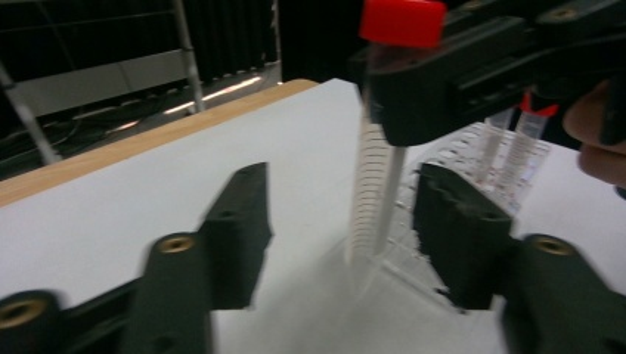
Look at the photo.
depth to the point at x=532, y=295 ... 6 cm
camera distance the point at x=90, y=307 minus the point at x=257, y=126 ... -41 cm
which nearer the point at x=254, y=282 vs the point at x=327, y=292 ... the point at x=254, y=282
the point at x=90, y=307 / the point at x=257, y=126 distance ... 42 cm
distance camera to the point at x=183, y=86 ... 219 cm
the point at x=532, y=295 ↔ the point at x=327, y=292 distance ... 20 cm
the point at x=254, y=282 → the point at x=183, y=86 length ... 237 cm
